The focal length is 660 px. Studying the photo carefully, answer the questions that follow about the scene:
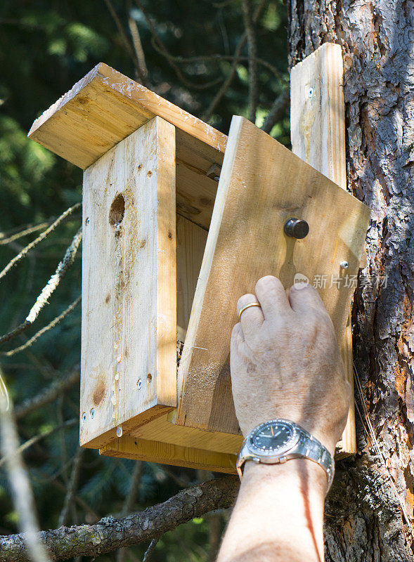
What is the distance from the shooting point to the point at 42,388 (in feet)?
11.8

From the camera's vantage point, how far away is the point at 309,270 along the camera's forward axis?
1.48m

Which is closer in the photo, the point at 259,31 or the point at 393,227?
the point at 393,227

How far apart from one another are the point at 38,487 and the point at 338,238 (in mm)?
2401

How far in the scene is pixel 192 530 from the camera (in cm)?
354

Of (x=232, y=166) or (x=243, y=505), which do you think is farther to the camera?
(x=232, y=166)

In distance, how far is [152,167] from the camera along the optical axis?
1536 millimetres

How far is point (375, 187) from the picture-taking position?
66.4 inches

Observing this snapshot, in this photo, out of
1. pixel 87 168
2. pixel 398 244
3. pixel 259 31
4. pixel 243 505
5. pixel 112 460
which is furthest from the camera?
pixel 259 31

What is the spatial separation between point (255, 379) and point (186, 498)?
1.58 feet

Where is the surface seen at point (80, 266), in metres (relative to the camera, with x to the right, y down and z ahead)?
(-0.62, -0.07, 3.21)

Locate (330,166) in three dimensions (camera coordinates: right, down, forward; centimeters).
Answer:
(33, -30, 174)

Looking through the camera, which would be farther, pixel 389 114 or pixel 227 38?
pixel 227 38

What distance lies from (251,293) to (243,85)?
9.13 ft

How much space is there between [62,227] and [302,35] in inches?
73.6

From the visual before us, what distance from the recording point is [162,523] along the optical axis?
5.07 ft

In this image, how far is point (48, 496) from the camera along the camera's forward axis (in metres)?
3.53

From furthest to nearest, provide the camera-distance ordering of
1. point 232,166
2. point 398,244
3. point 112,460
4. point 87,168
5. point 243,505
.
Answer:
point 112,460 → point 87,168 → point 398,244 → point 232,166 → point 243,505

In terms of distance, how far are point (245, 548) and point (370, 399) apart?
0.65 m

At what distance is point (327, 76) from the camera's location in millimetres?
1820

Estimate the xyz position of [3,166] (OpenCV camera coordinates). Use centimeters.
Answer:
(-110, -62, 357)

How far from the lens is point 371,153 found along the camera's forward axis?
1729 mm

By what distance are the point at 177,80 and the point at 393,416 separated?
290 cm
